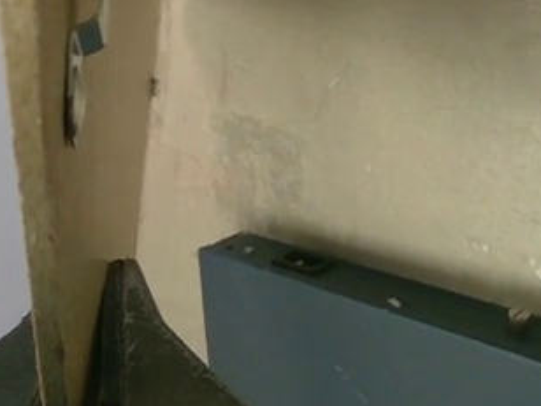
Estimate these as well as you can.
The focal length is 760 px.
the surface at (281, 245) distance to camera:
506 mm
the surface at (130, 382) distance to camera:
86 mm
the surface at (218, 46) distance to camera:
503 mm
the surface at (341, 280) distance to camera:
452 mm
the surface at (201, 27) distance to camera:
508 mm
